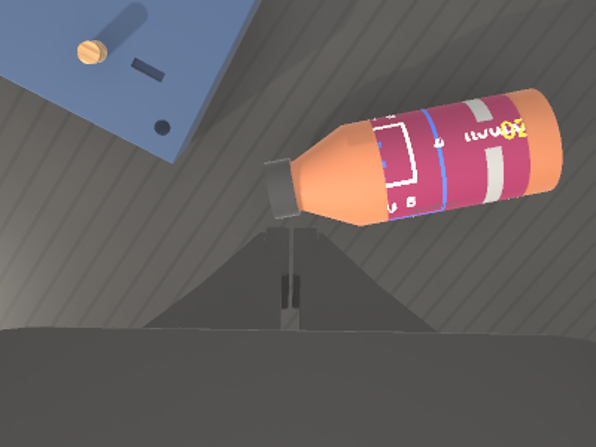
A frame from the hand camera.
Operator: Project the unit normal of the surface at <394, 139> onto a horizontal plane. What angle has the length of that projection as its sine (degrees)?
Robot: 47 deg
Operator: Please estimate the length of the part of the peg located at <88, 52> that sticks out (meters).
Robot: 0.010 m
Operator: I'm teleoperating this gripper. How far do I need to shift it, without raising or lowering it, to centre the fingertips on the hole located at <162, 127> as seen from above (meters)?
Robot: 0.059 m
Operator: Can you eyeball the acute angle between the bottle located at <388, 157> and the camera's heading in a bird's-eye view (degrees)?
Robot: 83 deg
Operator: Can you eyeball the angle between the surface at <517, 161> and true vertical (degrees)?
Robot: 88 deg
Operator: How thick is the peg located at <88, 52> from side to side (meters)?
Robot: 0.010 m
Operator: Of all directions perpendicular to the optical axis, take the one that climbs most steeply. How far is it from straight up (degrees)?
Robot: 70 deg
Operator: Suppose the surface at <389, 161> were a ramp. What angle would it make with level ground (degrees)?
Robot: 23 deg
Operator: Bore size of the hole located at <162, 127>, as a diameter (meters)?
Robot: 0.008 m
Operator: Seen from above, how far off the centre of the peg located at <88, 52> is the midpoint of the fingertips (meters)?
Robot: 0.094 m
